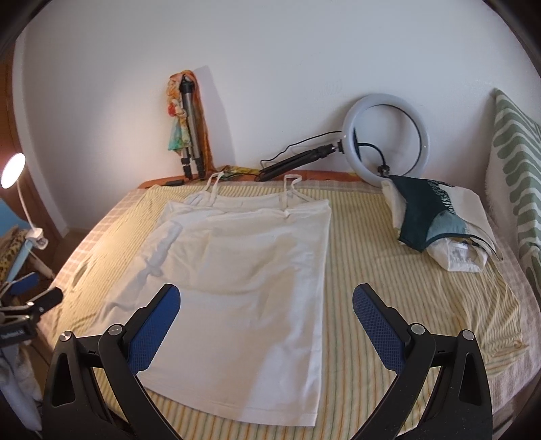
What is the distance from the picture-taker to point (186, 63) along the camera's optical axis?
0.430 metres

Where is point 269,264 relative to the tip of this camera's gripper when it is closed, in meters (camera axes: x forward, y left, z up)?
(0.175, -0.002, -0.025)

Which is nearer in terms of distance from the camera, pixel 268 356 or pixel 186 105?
pixel 268 356

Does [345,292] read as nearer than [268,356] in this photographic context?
No

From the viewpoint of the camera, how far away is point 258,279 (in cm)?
28.6

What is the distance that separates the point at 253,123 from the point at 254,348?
533 millimetres

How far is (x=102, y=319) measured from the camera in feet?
0.757

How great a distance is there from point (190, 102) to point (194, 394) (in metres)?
0.615

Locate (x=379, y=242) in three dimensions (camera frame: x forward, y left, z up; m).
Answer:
(0.327, -0.198, -0.034)

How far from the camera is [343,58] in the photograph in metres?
0.370

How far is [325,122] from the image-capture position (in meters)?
0.493

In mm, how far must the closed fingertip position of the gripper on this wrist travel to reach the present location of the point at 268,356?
123

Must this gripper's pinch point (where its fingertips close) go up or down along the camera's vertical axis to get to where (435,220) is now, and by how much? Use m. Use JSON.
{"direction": "up", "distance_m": 0.041}

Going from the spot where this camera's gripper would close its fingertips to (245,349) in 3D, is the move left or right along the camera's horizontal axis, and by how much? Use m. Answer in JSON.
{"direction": "left", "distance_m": 0.026}

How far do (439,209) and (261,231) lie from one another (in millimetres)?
349

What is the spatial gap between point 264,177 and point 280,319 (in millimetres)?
395

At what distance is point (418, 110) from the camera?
39.5 cm

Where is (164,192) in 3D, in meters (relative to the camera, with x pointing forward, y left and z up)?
(0.559, 0.305, 0.093)

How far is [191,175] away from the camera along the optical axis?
606 millimetres

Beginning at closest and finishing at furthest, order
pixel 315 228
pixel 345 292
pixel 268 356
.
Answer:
1. pixel 268 356
2. pixel 345 292
3. pixel 315 228

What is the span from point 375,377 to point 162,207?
1.853ft

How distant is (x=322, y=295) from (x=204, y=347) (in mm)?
166

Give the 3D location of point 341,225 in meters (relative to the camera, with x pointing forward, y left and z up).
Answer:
(0.374, -0.140, -0.004)

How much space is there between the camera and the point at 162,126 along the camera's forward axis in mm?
568

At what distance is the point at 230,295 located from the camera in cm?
27.1

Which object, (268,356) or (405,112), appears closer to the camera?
(268,356)

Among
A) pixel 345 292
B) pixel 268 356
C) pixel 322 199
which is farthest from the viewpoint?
pixel 322 199
